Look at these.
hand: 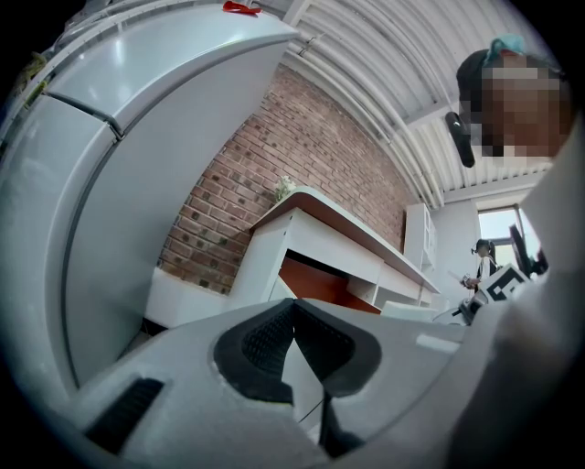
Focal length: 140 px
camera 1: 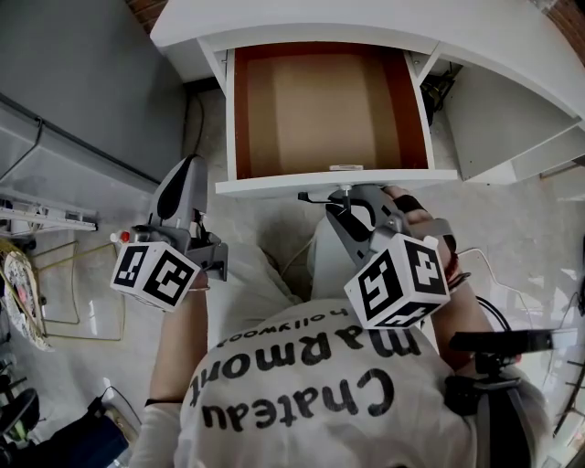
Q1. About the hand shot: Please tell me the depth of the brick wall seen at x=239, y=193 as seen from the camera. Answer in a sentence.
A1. The depth is 73.2 centimeters.

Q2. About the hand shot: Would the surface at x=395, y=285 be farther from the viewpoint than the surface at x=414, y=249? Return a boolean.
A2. False

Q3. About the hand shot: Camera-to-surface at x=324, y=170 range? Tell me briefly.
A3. 103.1 centimeters, roughly.

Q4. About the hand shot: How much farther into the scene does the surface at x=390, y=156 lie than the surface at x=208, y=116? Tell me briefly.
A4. Something like 137.8 centimeters.

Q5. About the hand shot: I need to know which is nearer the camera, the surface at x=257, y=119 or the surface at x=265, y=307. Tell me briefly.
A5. The surface at x=265, y=307, I think.

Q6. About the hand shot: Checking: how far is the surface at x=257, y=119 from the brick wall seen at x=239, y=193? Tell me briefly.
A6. Estimated: 58.6 centimeters.

